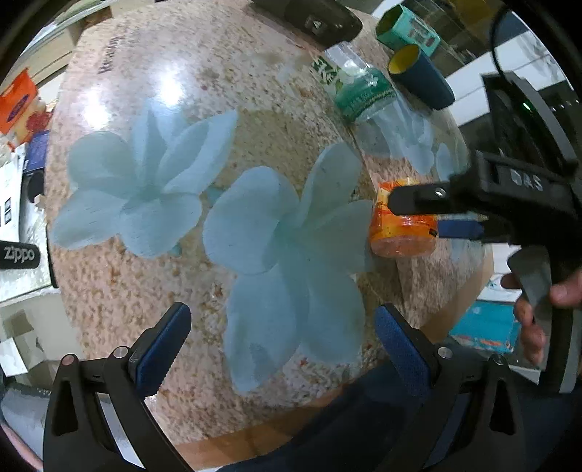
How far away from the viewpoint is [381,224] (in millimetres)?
175

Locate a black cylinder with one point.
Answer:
(313, 20)

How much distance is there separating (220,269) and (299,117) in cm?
16.3

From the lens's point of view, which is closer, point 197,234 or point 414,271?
point 197,234

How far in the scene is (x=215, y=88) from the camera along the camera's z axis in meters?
0.176

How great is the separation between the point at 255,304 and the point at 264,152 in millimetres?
131

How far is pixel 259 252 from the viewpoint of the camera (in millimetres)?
181

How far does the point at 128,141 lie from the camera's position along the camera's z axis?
0.148 meters

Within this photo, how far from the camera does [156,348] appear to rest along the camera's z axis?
0.070m

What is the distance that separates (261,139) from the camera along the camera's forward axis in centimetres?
18.7

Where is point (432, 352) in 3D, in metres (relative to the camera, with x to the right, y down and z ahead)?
(0.055, 0.043, 0.064)

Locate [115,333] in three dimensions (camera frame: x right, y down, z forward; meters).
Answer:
(-0.145, 0.078, 0.136)

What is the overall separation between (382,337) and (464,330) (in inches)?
28.69

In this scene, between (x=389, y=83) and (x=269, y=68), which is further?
(x=269, y=68)

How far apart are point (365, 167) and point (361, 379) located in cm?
23.6

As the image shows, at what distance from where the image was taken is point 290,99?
0.200 metres

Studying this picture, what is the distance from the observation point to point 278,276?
184 mm

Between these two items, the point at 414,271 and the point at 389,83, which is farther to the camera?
the point at 414,271
